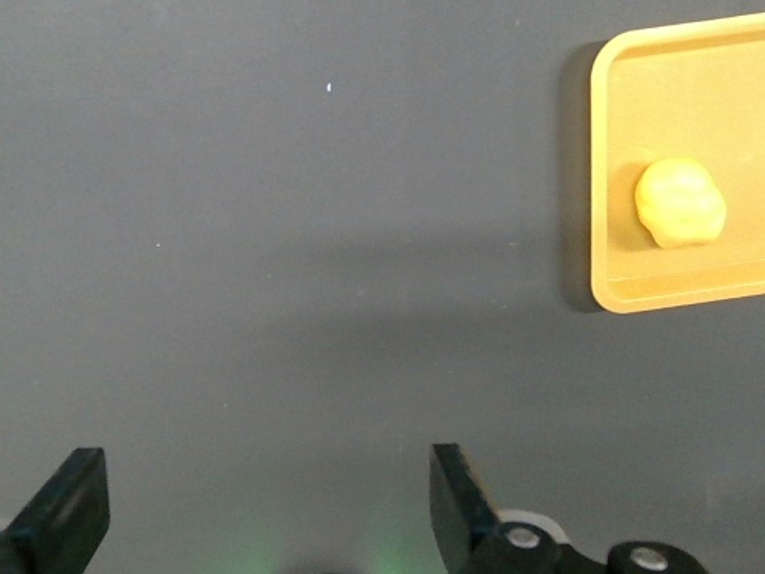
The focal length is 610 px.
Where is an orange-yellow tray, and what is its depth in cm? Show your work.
Pixel: (743, 83)
Edges: (697, 24), (697, 303)
Apparent size = 303 − 24 = 279 px
Real size ≈ 26.6 cm
Depth = focal length × real size / apparent size = 610 × 26.6 / 279 = 58.2 cm
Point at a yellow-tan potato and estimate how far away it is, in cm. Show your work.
Pixel: (679, 203)
Edges: (673, 159), (687, 245)
Apparent size = √((687 − 673)² + (245 − 159)²) = 87 px
Real size ≈ 8.4 cm
Depth = focal length × real size / apparent size = 610 × 8.4 / 87 = 58.9 cm
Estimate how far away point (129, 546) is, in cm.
68.9
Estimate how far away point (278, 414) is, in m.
0.649
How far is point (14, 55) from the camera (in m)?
0.538
